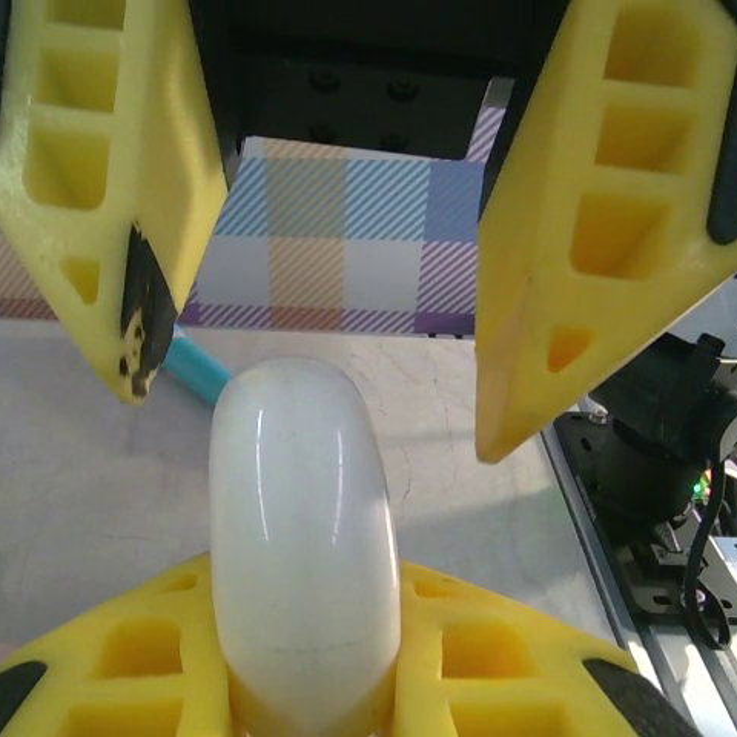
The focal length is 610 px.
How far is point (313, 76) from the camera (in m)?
0.122
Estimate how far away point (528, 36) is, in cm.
10.8
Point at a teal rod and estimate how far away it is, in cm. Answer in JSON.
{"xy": [195, 373], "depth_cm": 53.7}
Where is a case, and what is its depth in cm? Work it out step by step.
Location: (303, 524)
Endpoints: (210, 549), (394, 545)
Size in pixels = √((394 - 210)² + (549 - 545)²) = 184 px
True size ≈ 1.9 cm
Distance = focal length × true size / size in pixels = 610 × 1.9 / 184 = 6.3 cm
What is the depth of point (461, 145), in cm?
13.5
